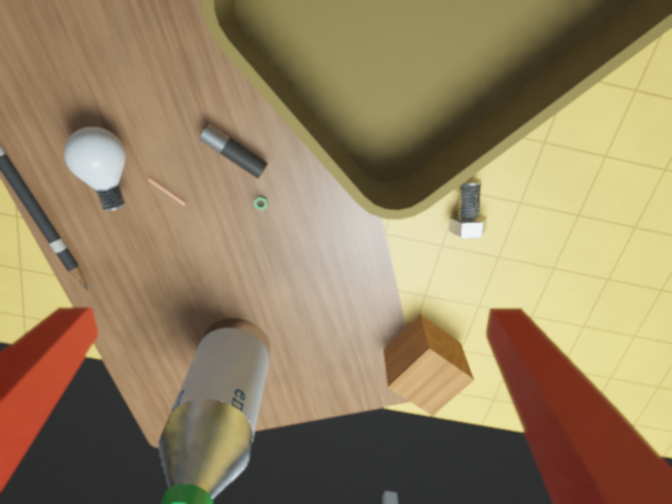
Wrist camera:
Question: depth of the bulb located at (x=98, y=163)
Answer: 33.6cm

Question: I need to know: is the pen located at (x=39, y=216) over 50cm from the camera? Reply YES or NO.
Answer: NO

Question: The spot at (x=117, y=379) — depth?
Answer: 46.4cm

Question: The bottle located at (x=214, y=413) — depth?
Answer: 33.2cm

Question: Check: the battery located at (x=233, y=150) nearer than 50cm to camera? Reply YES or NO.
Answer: YES

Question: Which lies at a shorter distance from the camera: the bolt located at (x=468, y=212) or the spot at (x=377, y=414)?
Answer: the bolt located at (x=468, y=212)

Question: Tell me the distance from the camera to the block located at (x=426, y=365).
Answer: 39.2cm

